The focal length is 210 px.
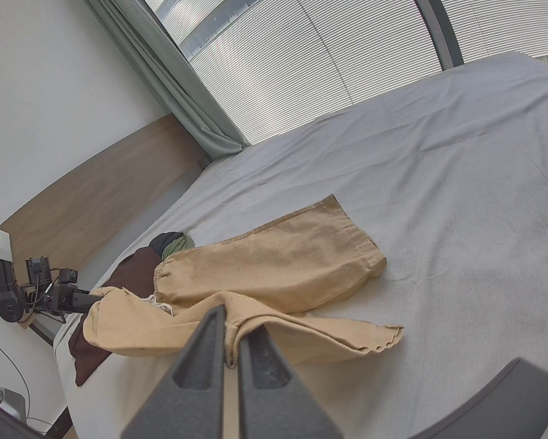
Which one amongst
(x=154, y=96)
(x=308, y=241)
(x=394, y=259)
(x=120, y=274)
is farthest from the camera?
(x=154, y=96)

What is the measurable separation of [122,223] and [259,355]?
1113 mm

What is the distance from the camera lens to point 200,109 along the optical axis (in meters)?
1.150

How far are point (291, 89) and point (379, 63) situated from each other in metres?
0.502

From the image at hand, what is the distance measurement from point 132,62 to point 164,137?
609 mm

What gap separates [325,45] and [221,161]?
93.0 centimetres

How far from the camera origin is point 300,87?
1054 millimetres

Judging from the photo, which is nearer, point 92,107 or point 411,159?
point 411,159

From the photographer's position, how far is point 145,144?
1046 millimetres

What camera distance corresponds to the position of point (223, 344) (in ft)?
0.219

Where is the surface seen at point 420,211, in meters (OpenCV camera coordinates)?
(0.239, -0.009, 0.313)

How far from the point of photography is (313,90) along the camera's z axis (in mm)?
1048

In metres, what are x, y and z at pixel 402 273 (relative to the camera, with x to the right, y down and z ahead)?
(0.169, 0.071, 0.258)

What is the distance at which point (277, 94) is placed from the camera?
1.107 m

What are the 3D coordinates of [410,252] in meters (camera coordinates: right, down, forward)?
(0.191, 0.047, 0.272)

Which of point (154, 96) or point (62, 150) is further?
point (154, 96)

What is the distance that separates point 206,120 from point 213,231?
3.021 ft

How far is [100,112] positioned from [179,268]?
1.104 metres

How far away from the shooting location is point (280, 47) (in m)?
0.924

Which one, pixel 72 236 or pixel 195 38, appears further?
pixel 195 38

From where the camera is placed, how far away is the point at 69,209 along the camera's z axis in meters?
0.666

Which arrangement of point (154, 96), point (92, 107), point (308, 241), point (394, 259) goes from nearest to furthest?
point (394, 259)
point (308, 241)
point (92, 107)
point (154, 96)

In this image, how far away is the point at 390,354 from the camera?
19.3 centimetres
